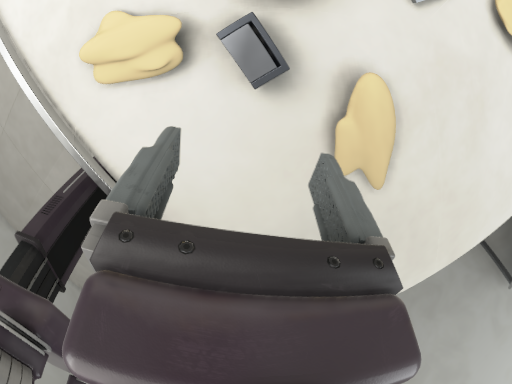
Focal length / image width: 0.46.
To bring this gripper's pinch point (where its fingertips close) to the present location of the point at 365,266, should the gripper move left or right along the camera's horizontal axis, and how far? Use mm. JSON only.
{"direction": "right", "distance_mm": 40}

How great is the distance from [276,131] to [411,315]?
2649mm

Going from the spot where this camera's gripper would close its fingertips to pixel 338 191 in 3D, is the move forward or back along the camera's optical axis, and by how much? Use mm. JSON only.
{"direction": "back", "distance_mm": 34}

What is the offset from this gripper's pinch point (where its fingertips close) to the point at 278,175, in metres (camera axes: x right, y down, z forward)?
(0.048, -0.010, 0.305)

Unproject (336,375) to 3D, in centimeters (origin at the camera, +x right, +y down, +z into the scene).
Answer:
(1.8, 4.1, 3.9)

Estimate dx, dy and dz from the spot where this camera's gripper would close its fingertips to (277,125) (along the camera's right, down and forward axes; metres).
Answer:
(0.042, -0.094, 0.249)

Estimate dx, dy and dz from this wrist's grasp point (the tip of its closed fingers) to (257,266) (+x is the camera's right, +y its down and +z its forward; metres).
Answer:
(0.005, 0.042, -0.091)

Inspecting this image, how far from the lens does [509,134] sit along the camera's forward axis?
0.394 m

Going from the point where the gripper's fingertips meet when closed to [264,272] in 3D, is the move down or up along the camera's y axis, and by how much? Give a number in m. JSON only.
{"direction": "down", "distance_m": 0.044}

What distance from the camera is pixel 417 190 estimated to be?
490 millimetres

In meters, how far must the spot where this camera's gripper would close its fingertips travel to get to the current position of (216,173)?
0.306

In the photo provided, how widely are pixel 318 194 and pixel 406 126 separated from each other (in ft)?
1.296

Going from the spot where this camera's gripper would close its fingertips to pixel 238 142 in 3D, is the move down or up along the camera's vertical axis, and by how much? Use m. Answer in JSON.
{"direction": "up", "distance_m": 0.067}

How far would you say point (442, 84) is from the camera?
345 mm

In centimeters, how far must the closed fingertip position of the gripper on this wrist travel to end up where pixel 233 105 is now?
26.0

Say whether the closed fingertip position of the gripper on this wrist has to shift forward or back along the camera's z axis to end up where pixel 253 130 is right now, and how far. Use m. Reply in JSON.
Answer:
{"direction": "forward", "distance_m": 0.253}

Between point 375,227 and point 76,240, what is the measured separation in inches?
34.08

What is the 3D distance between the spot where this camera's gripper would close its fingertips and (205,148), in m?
0.288

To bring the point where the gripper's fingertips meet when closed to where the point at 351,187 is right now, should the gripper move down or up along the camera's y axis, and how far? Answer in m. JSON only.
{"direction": "down", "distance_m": 0.020}

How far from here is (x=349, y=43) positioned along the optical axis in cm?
31.9
